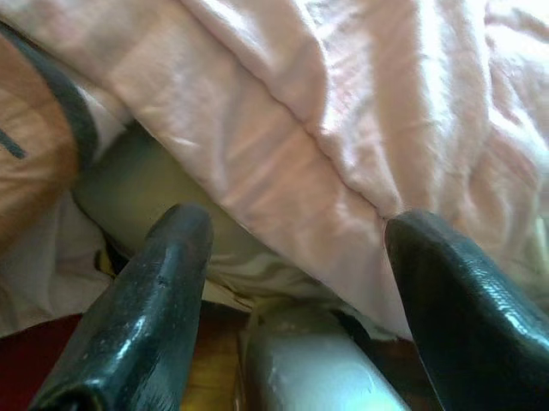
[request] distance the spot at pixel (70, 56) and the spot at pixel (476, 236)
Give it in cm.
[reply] 20.0 centimetres
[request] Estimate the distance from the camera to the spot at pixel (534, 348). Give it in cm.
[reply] 5.3 centimetres
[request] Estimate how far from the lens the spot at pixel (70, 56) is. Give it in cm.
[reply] 13.6 centimetres
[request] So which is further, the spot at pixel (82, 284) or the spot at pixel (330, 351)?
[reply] the spot at pixel (82, 284)
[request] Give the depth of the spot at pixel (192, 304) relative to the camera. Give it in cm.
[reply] 7.5 centimetres
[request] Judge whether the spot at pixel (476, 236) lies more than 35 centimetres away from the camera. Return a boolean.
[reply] false
